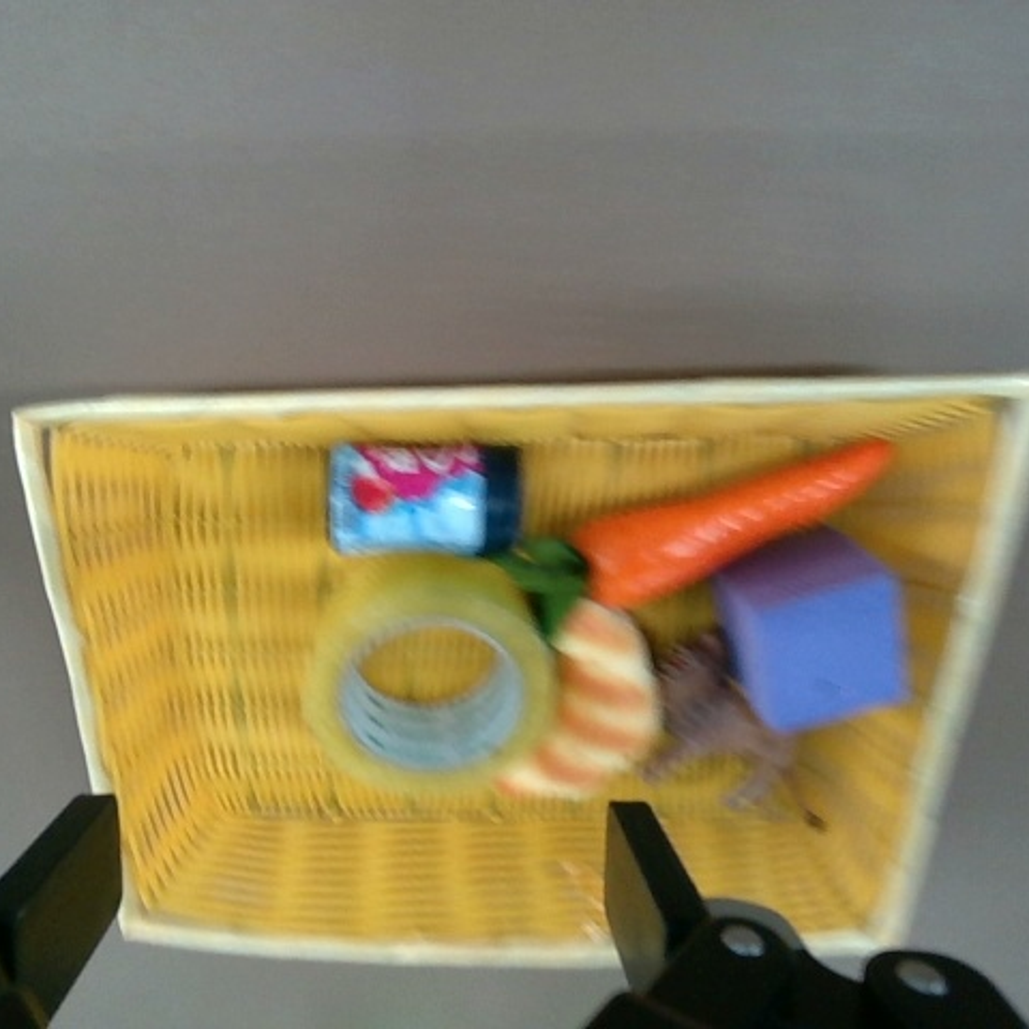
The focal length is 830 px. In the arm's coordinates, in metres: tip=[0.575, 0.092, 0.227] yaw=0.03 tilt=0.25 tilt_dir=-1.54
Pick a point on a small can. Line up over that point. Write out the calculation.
Small can: at (399, 498)
Spot straight below the gripper: (393, 501)
Error right in the picture ~ 0.002 m
Error up in the picture ~ 0.001 m
Picture right, in the arm's axes = (cos(yaw), sin(yaw)) = (cos(0.03), sin(0.03)) = (1.000, 0.030)
Picture up, in the arm's axes = (-sin(yaw), cos(yaw)) = (-0.030, 1.000)
Move = error right * picture right + error up * picture up = 0.002 * (1.000, 0.030) + 0.001 * (-0.030, 1.000) = (0.002, 0.001) m
New position = tip + move = (0.575, 0.092) + (0.002, 0.001) = (0.577, 0.093) m
Length of the move = sqrt(0.002**2 + 0.001**2) = 0.002 m
Lined up already (within 0.02 m)? 0.002 < 0.02, so yes
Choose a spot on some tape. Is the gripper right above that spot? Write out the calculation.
Tape: at (408, 612)
Spot straight below the gripper: (393, 501)
Error right in the picture ~ 0.005 m
Error up in the picture ~ -0.049 m
Picture right, in the arm's axes = (cos(yaw), sin(yaw)) = (cos(0.03), sin(0.03)) = (1.000, 0.030)
Picture up, in the arm's axes = (-sin(yaw), cos(yaw)) = (-0.030, 1.000)
Move = error right * picture right + error up * picture up = 0.005 * (1.000, 0.030) + (-0.049) * (-0.030, 1.000) = (0.006, -0.049) m
New position = tip + move = (0.575, 0.092) + (0.006, -0.049) = (0.581, 0.043) m
Length of the move = sqrt(0.006**2 + (-0.049)**2) = 0.049 m
Lined up (within 0.02 m)? 0.049 >= 0.02, so no
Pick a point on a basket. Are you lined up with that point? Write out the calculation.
Basket: at (194, 569)
Spot straight below the gripper: (393, 501)
Error right in the picture ~ -0.099 m
Error up in the picture ~ -0.051 m
Picture right, in the arm's axes = (cos(yaw), sin(yaw)) = (cos(0.03), sin(0.03)) = (1.000, 0.030)
Picture up, in the arm's axes = (-sin(yaw), cos(yaw)) = (-0.030, 1.000)
Move = error right * picture right + error up * picture up = -0.099 * (1.000, 0.030) + (-0.051) * (-0.030, 1.000) = (-0.097, -0.054) m
New position = tip + move = (0.575, 0.092) + (-0.097, -0.054) = (0.478, 0.038) m
Length of the move = sqrt((-0.097)**2 + (-0.054)**2) = 0.111 m
Lined up (within 0.02 m)? 0.111 >= 0.02, so no
